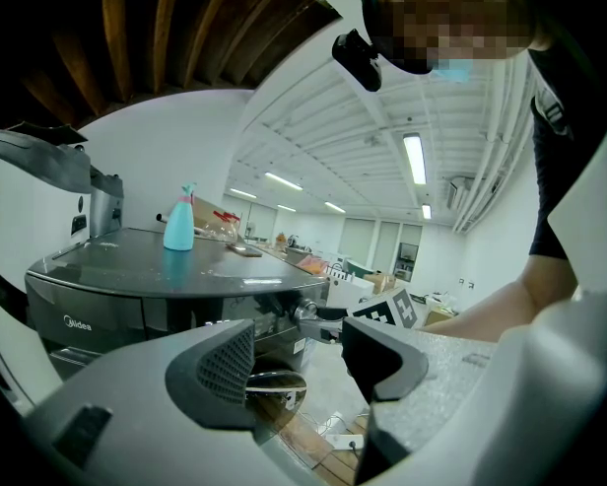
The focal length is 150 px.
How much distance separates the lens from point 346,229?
552.5 centimetres

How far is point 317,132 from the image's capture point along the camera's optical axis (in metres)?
2.132

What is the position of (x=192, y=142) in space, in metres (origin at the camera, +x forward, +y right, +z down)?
(1.095, -1.101, -1.002)

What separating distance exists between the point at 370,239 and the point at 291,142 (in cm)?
400.4

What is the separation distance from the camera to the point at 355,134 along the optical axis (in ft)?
6.357

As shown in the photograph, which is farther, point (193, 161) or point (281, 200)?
point (281, 200)

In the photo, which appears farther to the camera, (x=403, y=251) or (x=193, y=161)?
(x=403, y=251)

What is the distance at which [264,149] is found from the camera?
2962mm

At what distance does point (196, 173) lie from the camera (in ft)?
4.074

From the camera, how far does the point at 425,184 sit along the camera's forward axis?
2.626 meters

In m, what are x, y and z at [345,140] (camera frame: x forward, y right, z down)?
(2.137, 0.701, -1.715)

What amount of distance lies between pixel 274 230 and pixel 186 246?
6.080 meters

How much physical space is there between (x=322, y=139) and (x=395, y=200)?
311.1cm

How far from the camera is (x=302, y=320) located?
264 mm

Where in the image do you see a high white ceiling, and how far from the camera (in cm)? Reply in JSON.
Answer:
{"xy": [322, 139], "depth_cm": 230.0}

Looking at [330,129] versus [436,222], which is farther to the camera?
[436,222]

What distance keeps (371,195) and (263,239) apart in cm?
425.5

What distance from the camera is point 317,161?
3110 millimetres
